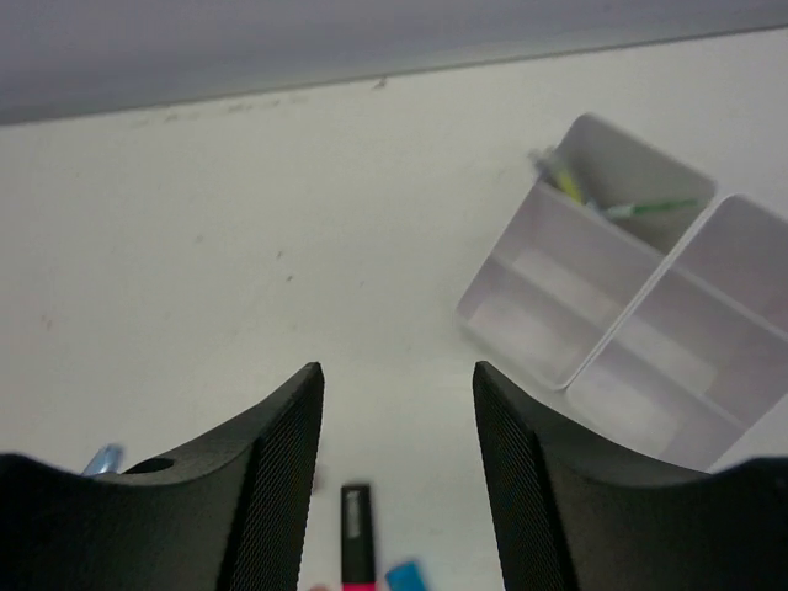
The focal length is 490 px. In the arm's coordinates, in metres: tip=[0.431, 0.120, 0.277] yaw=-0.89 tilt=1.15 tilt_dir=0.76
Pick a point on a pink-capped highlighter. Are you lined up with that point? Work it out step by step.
Pink-capped highlighter: pixel (362, 559)
Going straight down, the gripper lands at: (462, 407)
Gap right in the picture ≈ -0.080 m
Gap up in the picture ≈ -0.115 m
Picture right, in the arm's axes = (cos(yaw), sin(yaw)) = (cos(-0.89), sin(-0.89)) = (0.629, -0.777)
Picture up, in the arm's axes = (-sin(yaw), cos(yaw)) = (0.777, 0.629)
Move = gap right × picture right + gap up × picture up = -0.080 × (0.629, -0.777) + (-0.115) × (0.777, 0.629) = (-0.140, -0.010) m
Target = tip + move = (0.431, 0.120) + (-0.140, -0.010) = (0.291, 0.110) m
Distance to move = √((-0.140)² + (-0.010)²) = 0.140 m
Lined up (within 0.02 m)? 0.140 ≥ 0.02, so no
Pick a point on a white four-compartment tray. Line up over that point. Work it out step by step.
White four-compartment tray: pixel (653, 317)
Going straight down, the gripper lands at: (462, 407)
Gap right in the picture ≈ 0.130 m
Gap up in the picture ≈ 0.051 m
Picture right, in the arm's axes = (cos(yaw), sin(yaw)) = (cos(-0.89), sin(-0.89)) = (0.629, -0.777)
Picture up, in the arm's axes = (-sin(yaw), cos(yaw)) = (0.777, 0.629)
Move = gap right × picture right + gap up × picture up = 0.130 × (0.629, -0.777) + 0.051 × (0.777, 0.629) = (0.121, -0.069) m
Target = tip + move = (0.431, 0.120) + (0.121, -0.069) = (0.552, 0.051) m
Distance to move = √(0.121² + (-0.069)²) = 0.139 m
Lined up before moving (within 0.02 m)? 0.139 ≥ 0.02, so no
